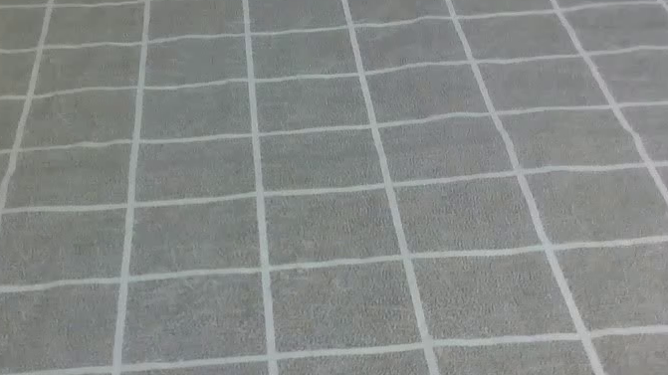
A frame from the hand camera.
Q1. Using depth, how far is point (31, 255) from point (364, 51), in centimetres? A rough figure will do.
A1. around 18 centimetres

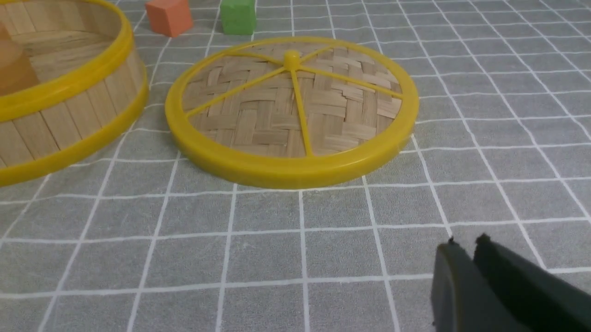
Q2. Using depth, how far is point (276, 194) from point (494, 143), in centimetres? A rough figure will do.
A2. around 19 centimetres

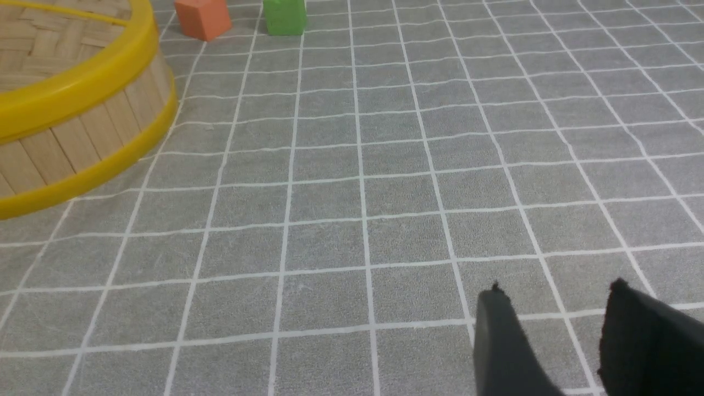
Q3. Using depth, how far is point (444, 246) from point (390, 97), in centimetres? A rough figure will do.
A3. around 17 centimetres

